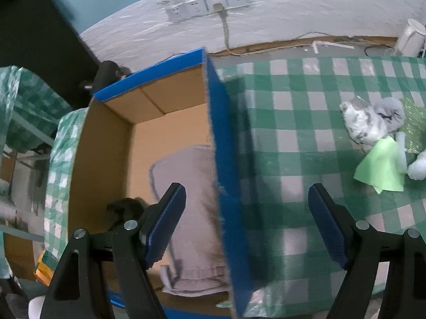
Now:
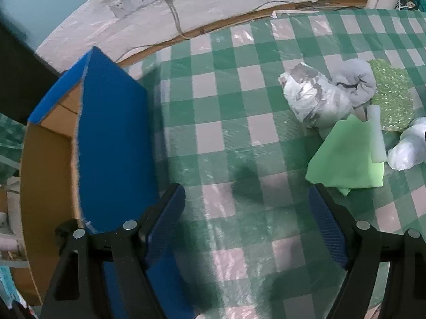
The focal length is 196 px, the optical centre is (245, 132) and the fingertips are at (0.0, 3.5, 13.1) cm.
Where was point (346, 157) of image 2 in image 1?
[381, 167]
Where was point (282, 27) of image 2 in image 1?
[340, 65]
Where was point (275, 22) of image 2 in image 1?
[336, 60]
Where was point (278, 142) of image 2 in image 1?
[335, 151]
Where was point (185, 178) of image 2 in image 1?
[268, 169]
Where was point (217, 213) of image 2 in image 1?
[290, 198]
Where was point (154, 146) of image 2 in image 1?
[237, 142]
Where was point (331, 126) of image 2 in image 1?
[372, 143]
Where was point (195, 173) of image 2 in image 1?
[276, 166]
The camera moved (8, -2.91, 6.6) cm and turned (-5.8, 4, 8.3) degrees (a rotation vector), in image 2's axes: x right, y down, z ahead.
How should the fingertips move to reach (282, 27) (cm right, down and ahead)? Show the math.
In image 1: (340, 65)
Lens distortion: too large to triangulate
Estimated depth ~ 25.2 cm
Right of the camera ~ 5.4 cm
Down from the camera ~ -15.3 cm
From the fingertips = (right, down, depth) - fingertips = (5.4, -15.3, 25.2) - (0.0, 3.5, 13.1) = (5.4, -18.8, 12.1) cm
Would closing now pinch that exact spot? no
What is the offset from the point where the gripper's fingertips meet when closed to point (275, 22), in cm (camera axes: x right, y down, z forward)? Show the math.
In image 1: (336, 60)
Lens distortion: too large to triangulate
Estimated depth ~ 25.3 cm
Right of the camera ~ 4.4 cm
Down from the camera ~ -16.2 cm
From the fingertips = (right, down, depth) - fingertips = (4.4, -16.2, 25.3) - (0.0, 3.5, 13.1) = (4.4, -19.7, 12.2) cm
Would closing now pinch that exact spot? no
